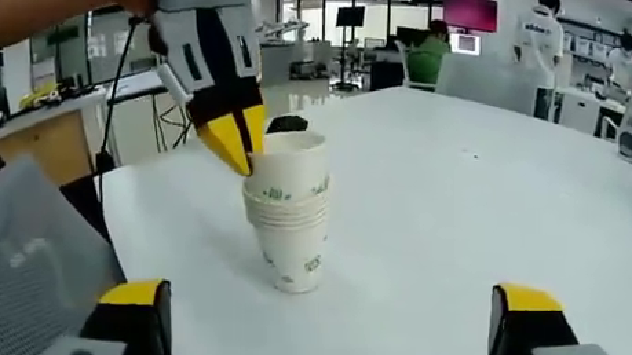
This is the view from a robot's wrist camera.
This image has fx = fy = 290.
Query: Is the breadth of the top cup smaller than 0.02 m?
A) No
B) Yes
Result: A)
